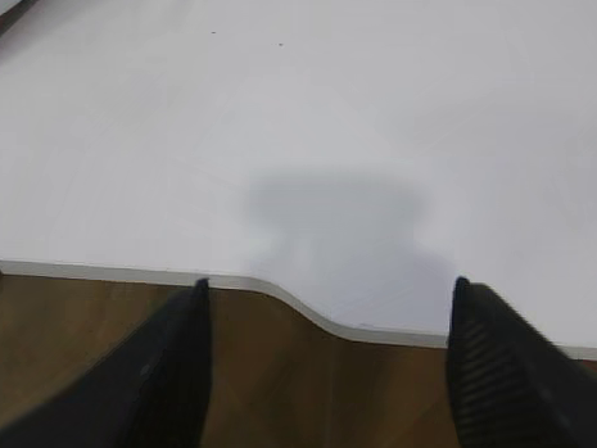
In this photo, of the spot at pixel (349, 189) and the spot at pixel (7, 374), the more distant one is the spot at pixel (7, 374).
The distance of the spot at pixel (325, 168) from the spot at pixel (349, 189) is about 21 mm.
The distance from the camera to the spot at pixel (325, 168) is 379 mm.
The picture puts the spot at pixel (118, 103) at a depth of 413 mm.
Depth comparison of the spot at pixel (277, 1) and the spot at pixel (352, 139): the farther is the spot at pixel (277, 1).
